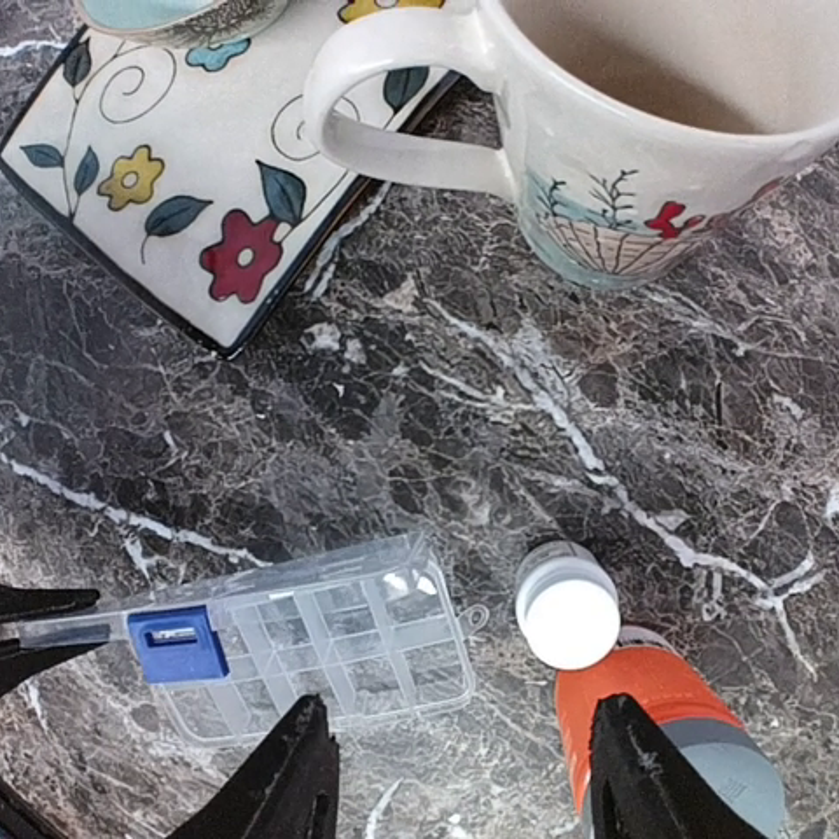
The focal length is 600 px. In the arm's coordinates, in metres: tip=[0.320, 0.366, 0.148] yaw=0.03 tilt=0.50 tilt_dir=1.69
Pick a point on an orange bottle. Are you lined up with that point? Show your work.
Orange bottle: at (644, 668)
Going straight down, the gripper lands at: (483, 572)
Gap right in the picture ≈ 0.051 m
Gap up in the picture ≈ -0.021 m
Picture right, in the arm's axes = (cos(yaw), sin(yaw)) = (cos(0.03), sin(0.03)) = (1.000, 0.030)
Picture up, in the arm's axes = (-sin(yaw), cos(yaw)) = (-0.030, 1.000)
Move = gap right × picture right + gap up × picture up = 0.051 × (1.000, 0.030) + (-0.021) × (-0.030, 1.000) = (0.052, -0.019) m
Target = tip + move = (0.320, 0.366) + (0.052, -0.019) = (0.372, 0.347) m
Length of the move = √(0.052² + (-0.019)²) = 0.055 m
Lined up (within 0.02 m)? 0.055 ≥ 0.02, so no
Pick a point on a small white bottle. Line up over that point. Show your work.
Small white bottle: at (567, 603)
Going straight down, the gripper lands at: (483, 572)
Gap right in the picture ≈ 0.026 m
Gap up in the picture ≈ 0.003 m
Picture right, in the arm's axes = (cos(yaw), sin(yaw)) = (cos(0.03), sin(0.03)) = (1.000, 0.030)
Picture up, in the arm's axes = (-sin(yaw), cos(yaw)) = (-0.030, 1.000)
Move = gap right × picture right + gap up × picture up = 0.026 × (1.000, 0.030) + 0.003 × (-0.030, 1.000) = (0.026, 0.004) m
Target = tip + move = (0.320, 0.366) + (0.026, 0.004) = (0.346, 0.370) m
Length of the move = √(0.026² + 0.004²) = 0.026 m
Lined up before the move (within 0.02 m)? 0.026 ≥ 0.02, so no
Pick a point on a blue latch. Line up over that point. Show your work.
Blue latch: at (177, 645)
Going straight down, the gripper lands at: (483, 572)
Gap right in the picture ≈ -0.075 m
Gap up in the picture ≈ -0.002 m
Picture right, in the arm's axes = (cos(yaw), sin(yaw)) = (cos(0.03), sin(0.03)) = (1.000, 0.030)
Picture up, in the arm's axes = (-sin(yaw), cos(yaw)) = (-0.030, 1.000)
Move = gap right × picture right + gap up × picture up = -0.075 × (1.000, 0.030) + (-0.002) × (-0.030, 1.000) = (-0.075, -0.004) m
Target = tip + move = (0.320, 0.366) + (-0.075, -0.004) = (0.245, 0.362) m
Length of the move = √((-0.075)² + (-0.004)²) = 0.075 m
Lined up before the move (within 0.02 m)? 0.075 ≥ 0.02, so no
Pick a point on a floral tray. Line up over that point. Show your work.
Floral tray: at (170, 161)
Going straight down, the gripper lands at: (483, 572)
Gap right in the picture ≈ -0.140 m
Gap up in the picture ≈ 0.178 m
Picture right, in the arm's axes = (cos(yaw), sin(yaw)) = (cos(0.03), sin(0.03)) = (1.000, 0.030)
Picture up, in the arm's axes = (-sin(yaw), cos(yaw)) = (-0.030, 1.000)
Move = gap right × picture right + gap up × picture up = -0.140 × (1.000, 0.030) + 0.178 × (-0.030, 1.000) = (-0.145, 0.174) m
Target = tip + move = (0.320, 0.366) + (-0.145, 0.174) = (0.175, 0.540) m
Length of the move = √((-0.145)² + 0.174²) = 0.226 m
Lined up before the move (within 0.02 m)? 0.226 ≥ 0.02, so no
